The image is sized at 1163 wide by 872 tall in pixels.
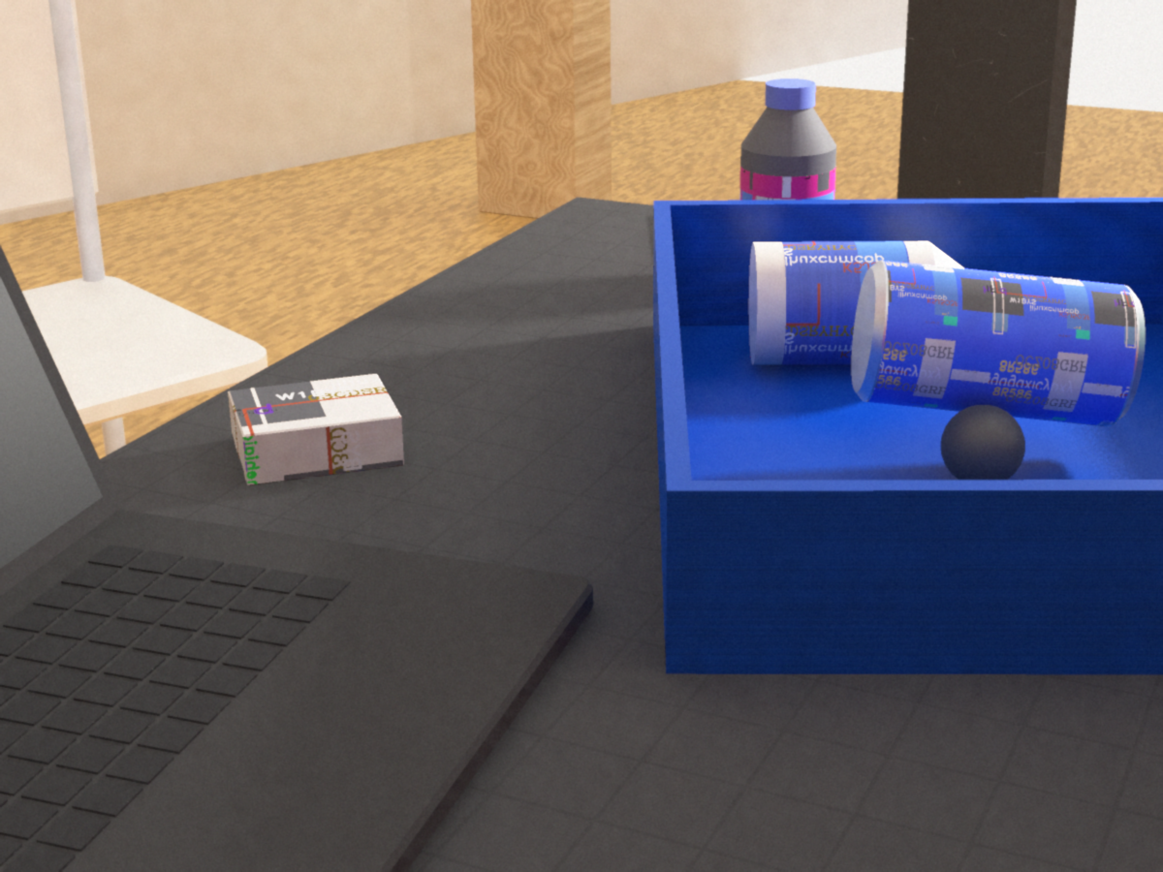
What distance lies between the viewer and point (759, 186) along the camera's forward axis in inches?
41.48

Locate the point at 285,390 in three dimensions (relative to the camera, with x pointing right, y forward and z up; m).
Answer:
(-0.145, 0.858, 0.022)

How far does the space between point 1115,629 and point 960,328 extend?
7.29 inches

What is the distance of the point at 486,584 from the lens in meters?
0.694

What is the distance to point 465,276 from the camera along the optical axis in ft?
3.660

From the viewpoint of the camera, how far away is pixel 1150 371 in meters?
0.931

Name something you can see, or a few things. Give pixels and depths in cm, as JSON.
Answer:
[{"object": "can", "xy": [997, 343], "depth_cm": 77.9}]

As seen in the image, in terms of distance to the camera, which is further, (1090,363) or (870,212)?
(870,212)

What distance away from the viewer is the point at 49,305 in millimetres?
2145

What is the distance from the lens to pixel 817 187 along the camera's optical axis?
3.447 ft

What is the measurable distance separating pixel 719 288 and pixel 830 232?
70 mm

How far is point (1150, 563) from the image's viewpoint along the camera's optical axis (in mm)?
629

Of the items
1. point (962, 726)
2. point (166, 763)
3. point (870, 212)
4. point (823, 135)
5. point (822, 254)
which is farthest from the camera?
point (823, 135)

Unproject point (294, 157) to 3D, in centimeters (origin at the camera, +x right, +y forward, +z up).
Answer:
(-77.5, 471.0, 75.1)

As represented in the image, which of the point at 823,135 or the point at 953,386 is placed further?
the point at 823,135

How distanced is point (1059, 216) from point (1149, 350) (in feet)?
0.295

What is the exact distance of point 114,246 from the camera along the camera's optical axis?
403.1cm

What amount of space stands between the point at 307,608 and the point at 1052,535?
281 millimetres
